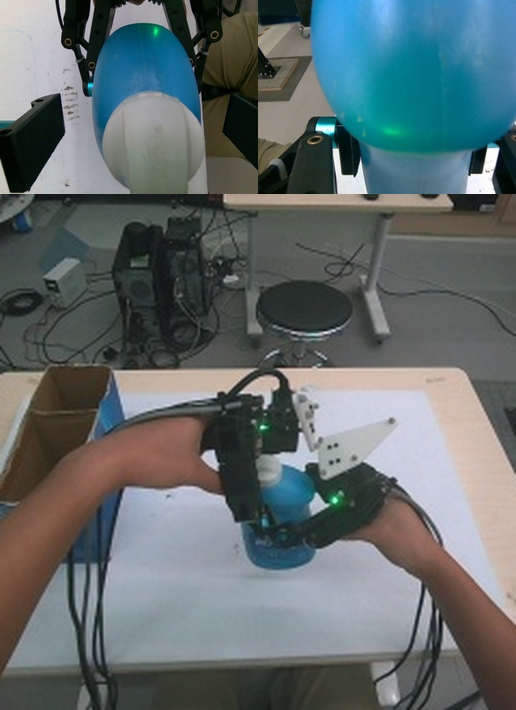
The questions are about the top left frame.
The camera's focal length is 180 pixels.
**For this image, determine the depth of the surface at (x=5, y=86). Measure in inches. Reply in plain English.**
The depth is 12.7 inches.

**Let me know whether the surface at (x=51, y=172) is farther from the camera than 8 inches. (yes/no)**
Yes

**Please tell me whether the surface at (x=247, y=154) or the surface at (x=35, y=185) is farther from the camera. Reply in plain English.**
The surface at (x=35, y=185) sits farther back.

